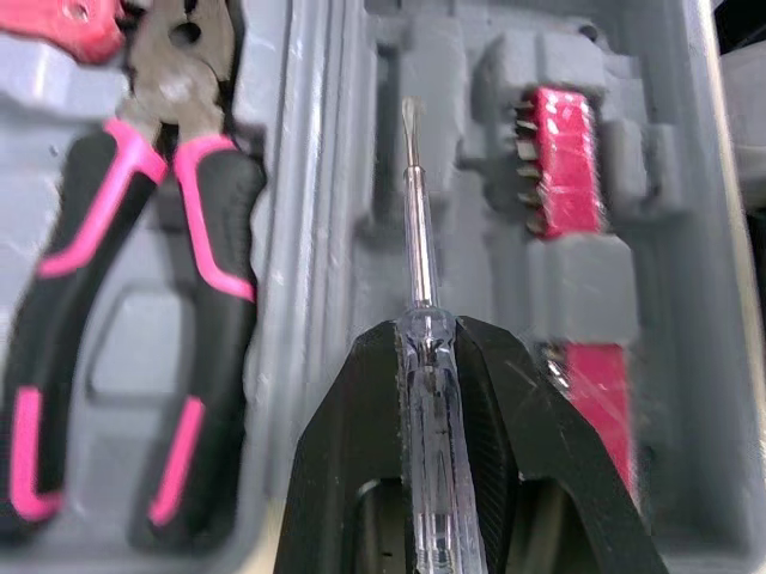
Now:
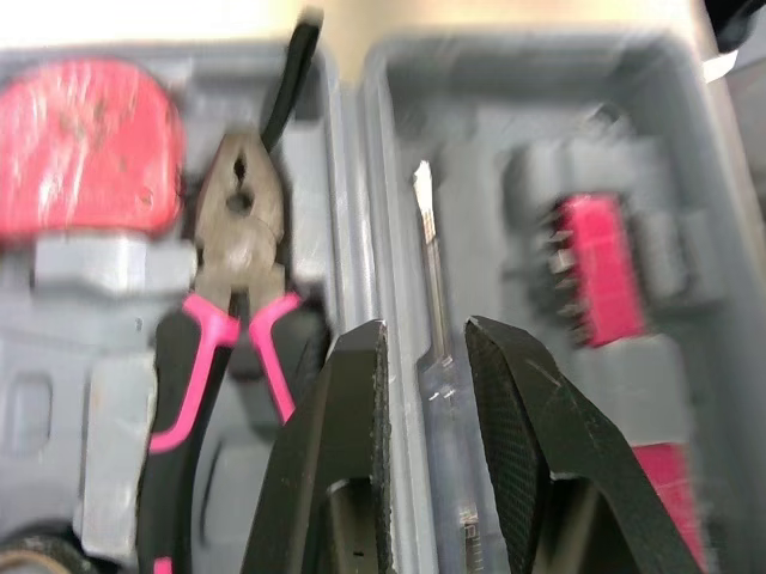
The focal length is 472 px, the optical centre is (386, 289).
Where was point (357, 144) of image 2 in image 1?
out of view
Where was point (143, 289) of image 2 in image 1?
[60, 108]
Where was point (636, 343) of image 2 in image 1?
[591, 239]
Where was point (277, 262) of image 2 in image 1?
[216, 104]
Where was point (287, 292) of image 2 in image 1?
[222, 135]
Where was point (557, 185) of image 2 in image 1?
[530, 74]
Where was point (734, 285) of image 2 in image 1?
[698, 201]
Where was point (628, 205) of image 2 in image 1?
[599, 112]
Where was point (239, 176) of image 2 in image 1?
[188, 10]
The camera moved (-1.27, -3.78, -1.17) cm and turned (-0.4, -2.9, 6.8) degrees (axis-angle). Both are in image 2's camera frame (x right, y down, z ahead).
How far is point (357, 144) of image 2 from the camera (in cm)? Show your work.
Same point in image 1: out of view, so can't triangulate
Depth by eye ≈ 14.8 cm
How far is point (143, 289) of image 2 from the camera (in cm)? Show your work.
Same point in image 1: (60, 108)
Lens distortion: small
Corrected for the turn = (60, 108) rotated by (0.4, 2.9, -6.8) degrees = (75, 148)
Shift in y = 148 - 289 = -141 px
Pixels from centre = 148 - 289 = -141 px
Depth = (focal length · move down - pixels from centre · move ahead) / shift = (472 · (-3.78) - (-141) · (-1.17)) / (-141) = (-1784.16 - 164.97) / (-141) = -1949.13 / (-141) = 13.8 cm
